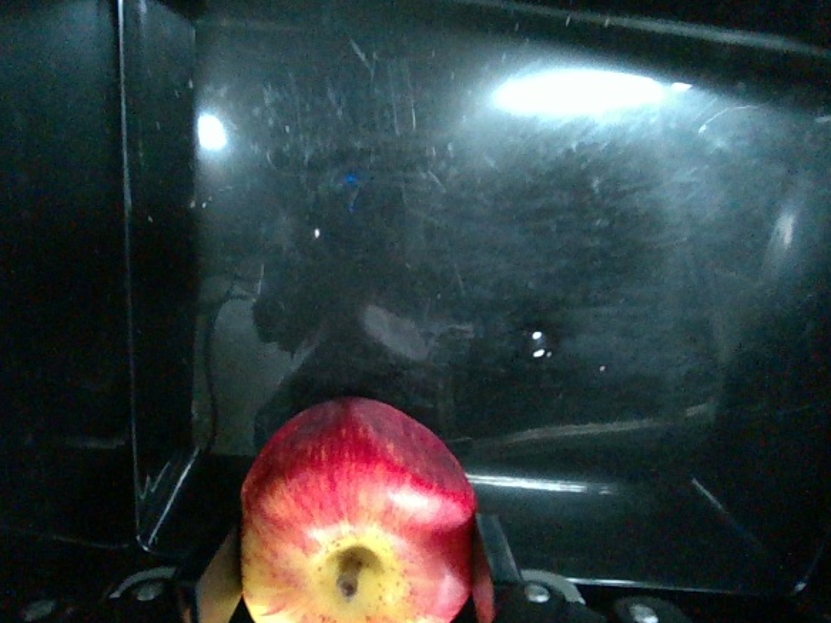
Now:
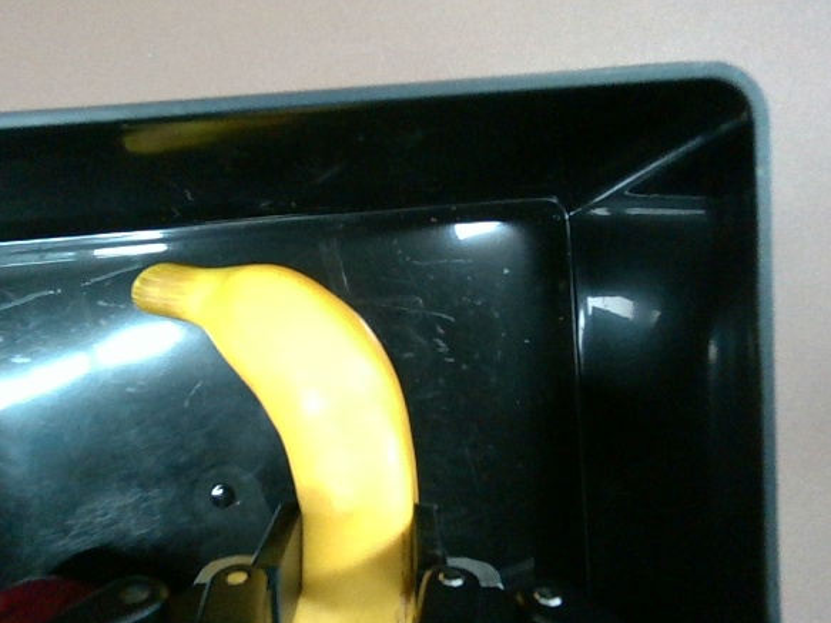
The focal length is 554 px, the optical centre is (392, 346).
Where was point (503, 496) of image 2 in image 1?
[805, 400]
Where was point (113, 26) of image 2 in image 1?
out of view
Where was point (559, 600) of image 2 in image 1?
on the gripper
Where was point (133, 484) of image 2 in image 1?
[446, 312]
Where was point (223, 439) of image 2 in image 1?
[556, 285]
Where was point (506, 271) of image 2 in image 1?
out of view
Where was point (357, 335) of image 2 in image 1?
out of view
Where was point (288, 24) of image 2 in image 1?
out of view
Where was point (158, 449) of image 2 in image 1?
[484, 281]
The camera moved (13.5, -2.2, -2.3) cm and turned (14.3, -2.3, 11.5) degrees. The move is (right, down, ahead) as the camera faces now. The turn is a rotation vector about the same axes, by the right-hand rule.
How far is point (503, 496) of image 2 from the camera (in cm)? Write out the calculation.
In image 1: (805, 400)
Lens distortion: small
With the camera's turn undone = (805, 400) rotated by (-14.3, 2.3, -11.5) degrees = (875, 455)
Disparity in x = 875 − 503 = 372 px
Pixels from centre = 875 − 392 = 483 px
Depth = (focal length × move right − pixels from centre × move ahead) / disparity = (554 × 13.5 − 483 × (-2.3)) / 372 = (7479 − (-1110.9)) / 372 = 8589.9 / 372 = 23.1 cm
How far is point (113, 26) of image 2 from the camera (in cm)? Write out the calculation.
In image 1: out of view, so can't triangulate
Estimated depth ≈ 21.1 cm
